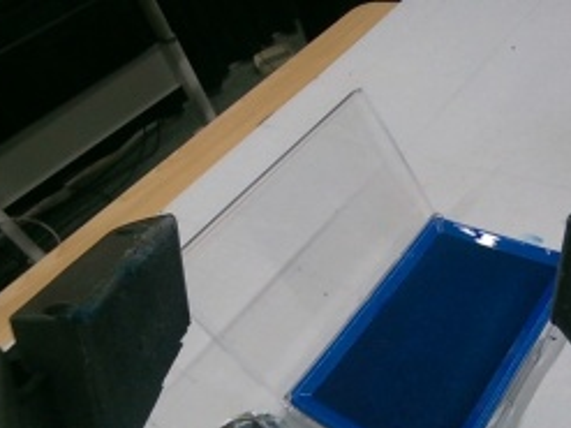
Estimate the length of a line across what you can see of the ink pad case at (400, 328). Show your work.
Actual size ≈ 15.4 cm
Endpoints: (242, 194), (516, 425)
Size in the image = sqrt((516 - 242)^2 + (425 - 194)^2) = 358 px
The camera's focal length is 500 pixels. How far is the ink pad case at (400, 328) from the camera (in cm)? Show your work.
Depth = focal length * actual size / size in the image = 500 * 15.4 / 358 = 21.5 cm
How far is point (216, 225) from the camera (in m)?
0.21
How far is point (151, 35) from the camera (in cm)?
166.7
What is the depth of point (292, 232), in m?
0.24
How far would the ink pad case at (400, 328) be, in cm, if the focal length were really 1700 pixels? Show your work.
Depth = focal length * actual size / size in the image = 1700 * 15.4 / 358 = 73.1 cm
